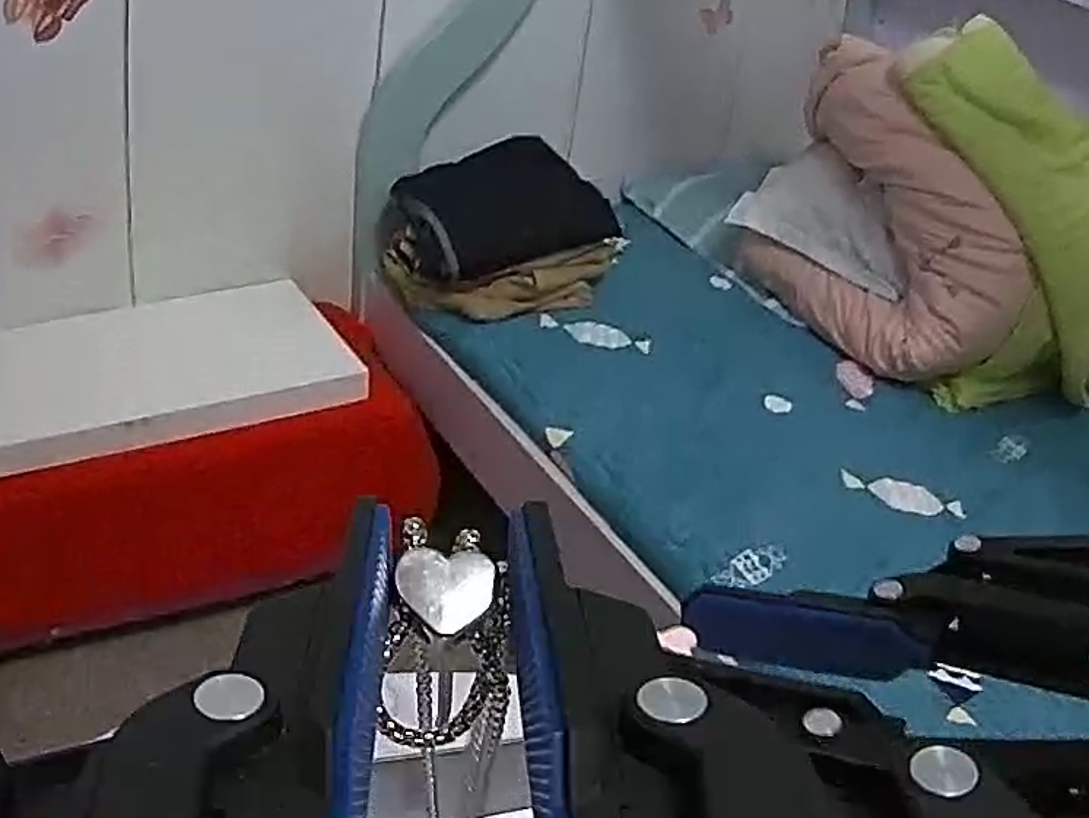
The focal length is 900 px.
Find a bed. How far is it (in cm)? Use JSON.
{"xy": [813, 443], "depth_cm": 111.1}
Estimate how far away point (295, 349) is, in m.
1.282
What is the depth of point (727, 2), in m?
1.641
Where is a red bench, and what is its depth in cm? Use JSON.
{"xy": [186, 503], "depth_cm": 114.4}
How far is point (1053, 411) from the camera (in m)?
1.206
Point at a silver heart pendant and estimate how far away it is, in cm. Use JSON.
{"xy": [444, 593], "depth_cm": 12.1}
